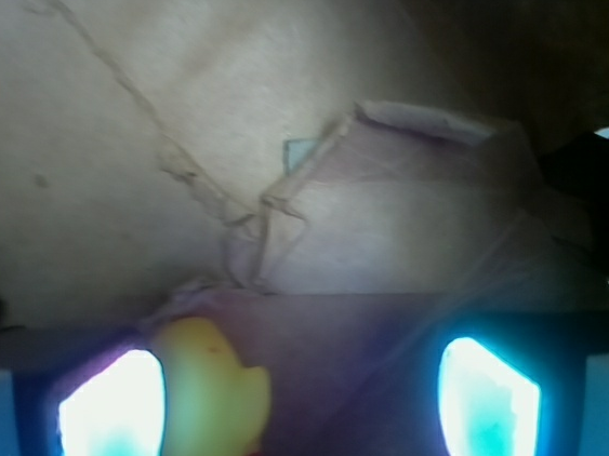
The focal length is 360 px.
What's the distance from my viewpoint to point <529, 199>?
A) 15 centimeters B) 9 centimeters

B

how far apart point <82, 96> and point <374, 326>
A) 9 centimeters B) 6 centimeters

A

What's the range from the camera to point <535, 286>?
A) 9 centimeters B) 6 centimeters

A

